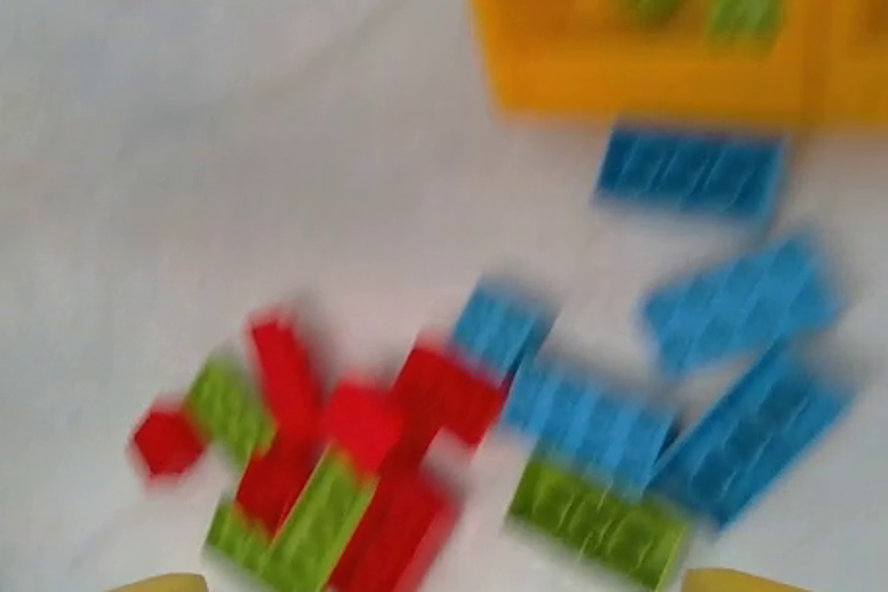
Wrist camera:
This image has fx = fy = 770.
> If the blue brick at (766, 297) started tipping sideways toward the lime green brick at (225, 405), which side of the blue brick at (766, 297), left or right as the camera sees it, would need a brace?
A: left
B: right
A
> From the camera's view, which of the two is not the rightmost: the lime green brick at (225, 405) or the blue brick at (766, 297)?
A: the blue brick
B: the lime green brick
B
